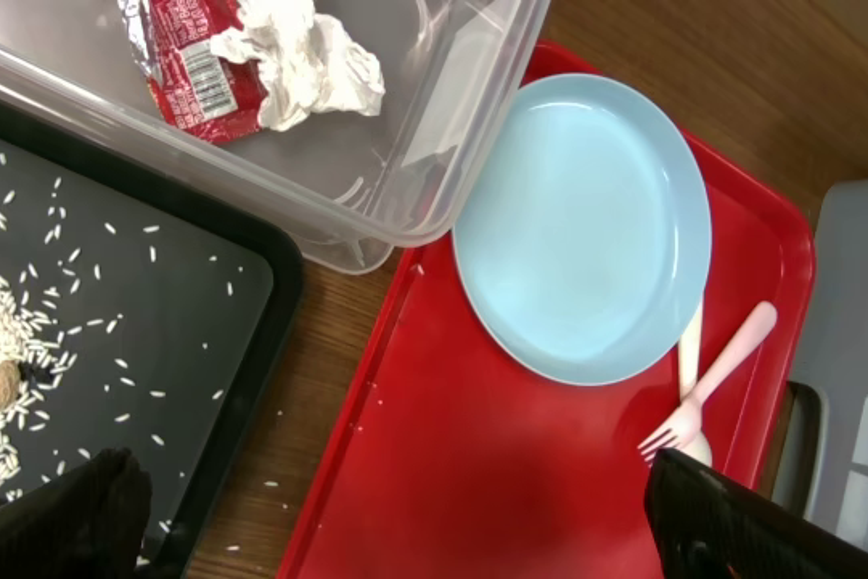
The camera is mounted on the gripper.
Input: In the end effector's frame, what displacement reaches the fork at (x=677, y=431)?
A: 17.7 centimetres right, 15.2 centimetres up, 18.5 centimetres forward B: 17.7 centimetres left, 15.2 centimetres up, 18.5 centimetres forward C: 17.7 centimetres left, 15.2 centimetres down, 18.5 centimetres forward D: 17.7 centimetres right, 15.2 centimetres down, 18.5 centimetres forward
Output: D
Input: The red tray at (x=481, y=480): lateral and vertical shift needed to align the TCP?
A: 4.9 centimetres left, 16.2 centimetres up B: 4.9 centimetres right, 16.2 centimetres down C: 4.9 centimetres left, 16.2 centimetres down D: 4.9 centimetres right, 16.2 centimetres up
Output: B
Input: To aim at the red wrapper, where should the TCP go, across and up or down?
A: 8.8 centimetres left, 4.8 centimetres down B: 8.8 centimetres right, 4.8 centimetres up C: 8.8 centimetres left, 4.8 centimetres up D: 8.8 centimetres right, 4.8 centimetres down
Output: C
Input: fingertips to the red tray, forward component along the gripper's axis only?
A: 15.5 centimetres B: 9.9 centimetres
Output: A
